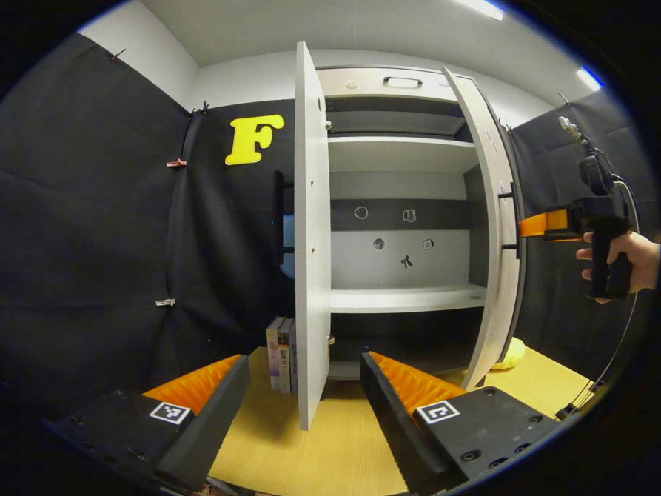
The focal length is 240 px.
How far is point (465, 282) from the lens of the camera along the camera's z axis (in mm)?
768

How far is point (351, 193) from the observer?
79.9 centimetres

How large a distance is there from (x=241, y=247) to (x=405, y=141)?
812mm

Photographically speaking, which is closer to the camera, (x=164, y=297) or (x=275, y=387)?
(x=275, y=387)

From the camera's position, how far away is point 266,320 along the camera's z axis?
99.6 cm

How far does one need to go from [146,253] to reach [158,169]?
0.44m

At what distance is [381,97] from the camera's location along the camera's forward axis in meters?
0.53

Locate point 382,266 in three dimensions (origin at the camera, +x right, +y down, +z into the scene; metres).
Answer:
(0.179, 0.073, 0.798)

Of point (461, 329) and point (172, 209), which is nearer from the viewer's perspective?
point (461, 329)

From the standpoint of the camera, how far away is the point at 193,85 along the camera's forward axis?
1.10m

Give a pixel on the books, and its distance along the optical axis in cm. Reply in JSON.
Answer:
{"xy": [281, 354], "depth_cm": 61.9}

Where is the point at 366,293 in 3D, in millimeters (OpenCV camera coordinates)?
(105, 150, 674)

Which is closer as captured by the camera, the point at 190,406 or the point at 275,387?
the point at 190,406

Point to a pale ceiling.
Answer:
[276, 13]

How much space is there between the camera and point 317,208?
0.34m

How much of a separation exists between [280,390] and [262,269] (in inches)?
23.04

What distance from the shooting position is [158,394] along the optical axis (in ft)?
0.23

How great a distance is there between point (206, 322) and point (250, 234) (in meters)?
0.53

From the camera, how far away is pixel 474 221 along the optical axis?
706 millimetres

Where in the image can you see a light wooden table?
[328,450]
